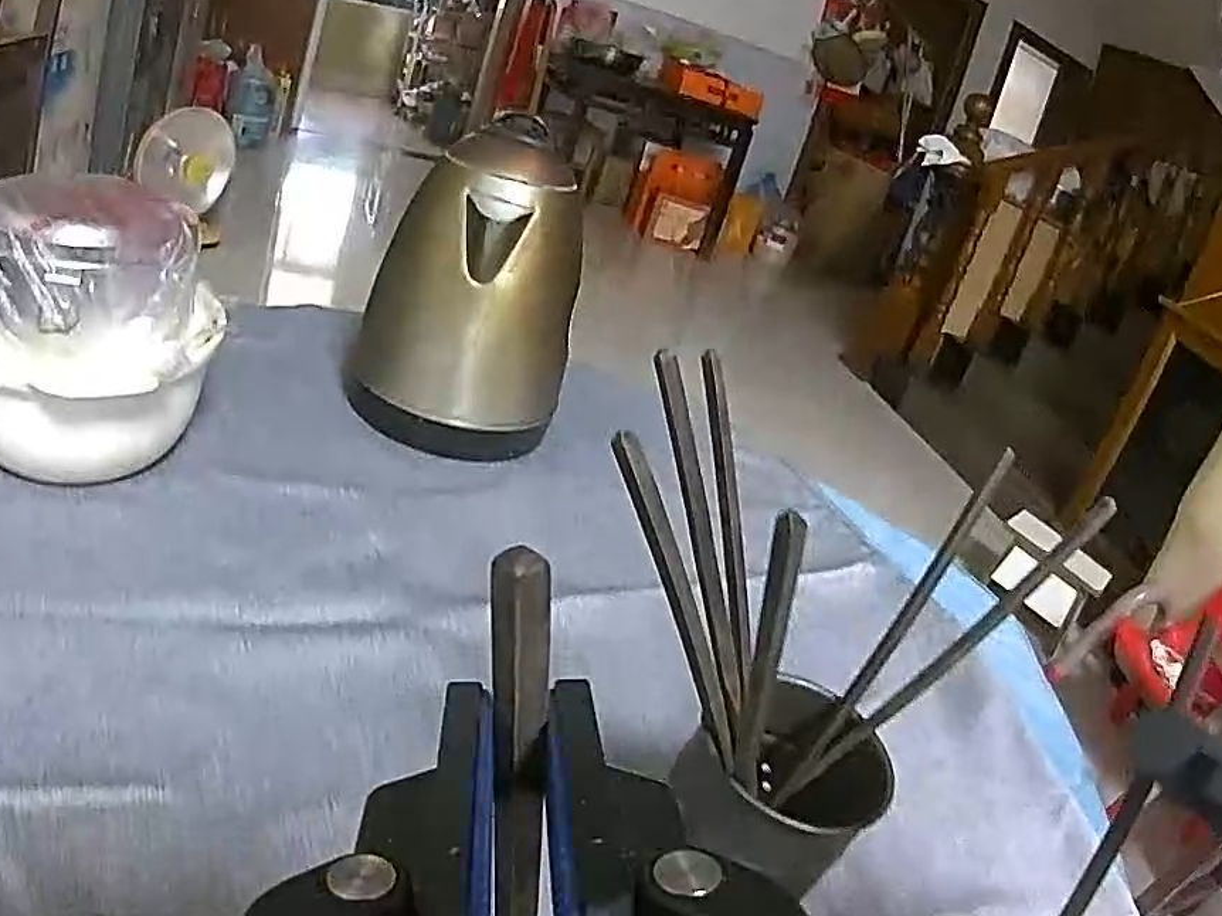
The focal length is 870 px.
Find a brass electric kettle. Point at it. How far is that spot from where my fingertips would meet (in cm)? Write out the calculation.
Where the fingertips would meet: pixel (500, 710), depth ≈ 13.1 cm
Brass electric kettle: pixel (471, 291), depth ≈ 55.0 cm
Ahead = object depth − fingertip depth = 55.0 − 13.1 = 41.9 cm
Right of the fingertips ≈ -1.9 cm
Down from the fingertips ≈ -15.8 cm
Total distance = √(ahead² + right² + down²) = √(41.9² + (-1.9)² + (-15.8)²) = 44.8 cm
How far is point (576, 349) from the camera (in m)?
2.537
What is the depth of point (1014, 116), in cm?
459.0
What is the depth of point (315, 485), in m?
0.529
